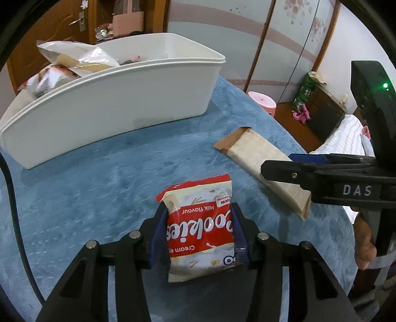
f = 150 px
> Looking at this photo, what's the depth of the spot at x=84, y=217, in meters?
0.107
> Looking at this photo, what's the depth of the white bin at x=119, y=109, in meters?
0.133
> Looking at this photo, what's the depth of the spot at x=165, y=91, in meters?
0.141
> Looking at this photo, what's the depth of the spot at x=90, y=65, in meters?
0.131
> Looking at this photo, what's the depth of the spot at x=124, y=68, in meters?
0.099
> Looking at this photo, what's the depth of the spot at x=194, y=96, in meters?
0.164
